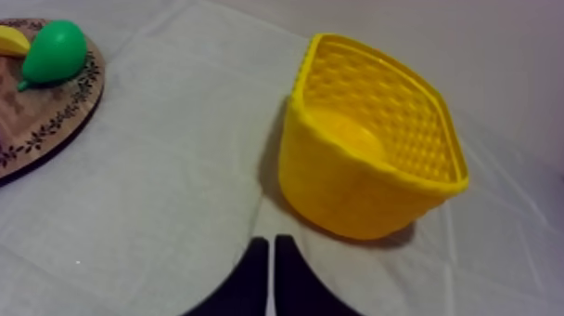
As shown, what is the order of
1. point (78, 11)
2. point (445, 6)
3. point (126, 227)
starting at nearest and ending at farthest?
point (126, 227) → point (78, 11) → point (445, 6)

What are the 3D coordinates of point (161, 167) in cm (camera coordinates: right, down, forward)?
(-11.0, 0.9, 31.9)

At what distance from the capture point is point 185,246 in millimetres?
273

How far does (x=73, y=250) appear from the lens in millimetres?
235

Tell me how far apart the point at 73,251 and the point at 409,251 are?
31.2cm

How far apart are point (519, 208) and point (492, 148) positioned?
140mm

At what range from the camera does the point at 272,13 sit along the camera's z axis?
60.0 centimetres

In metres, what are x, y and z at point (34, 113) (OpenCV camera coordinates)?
(-0.243, -0.045, 0.293)

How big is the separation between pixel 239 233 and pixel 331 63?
0.733 feet

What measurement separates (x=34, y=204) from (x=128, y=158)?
0.325 ft

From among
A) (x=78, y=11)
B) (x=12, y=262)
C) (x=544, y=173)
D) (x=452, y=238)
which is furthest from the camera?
(x=544, y=173)

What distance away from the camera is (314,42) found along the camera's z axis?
34.9cm

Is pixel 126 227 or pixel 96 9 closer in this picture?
pixel 126 227

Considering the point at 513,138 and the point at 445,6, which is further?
the point at 513,138

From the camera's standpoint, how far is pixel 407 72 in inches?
16.06

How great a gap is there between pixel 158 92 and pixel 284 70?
0.192m

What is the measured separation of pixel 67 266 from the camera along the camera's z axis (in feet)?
0.736

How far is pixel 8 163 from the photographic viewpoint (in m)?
0.245

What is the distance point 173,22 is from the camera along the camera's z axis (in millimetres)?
505

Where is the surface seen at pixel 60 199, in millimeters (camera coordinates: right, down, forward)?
(-184, 33, 258)

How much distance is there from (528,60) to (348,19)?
34.8cm

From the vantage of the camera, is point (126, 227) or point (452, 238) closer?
point (126, 227)

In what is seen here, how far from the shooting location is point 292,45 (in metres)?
0.570
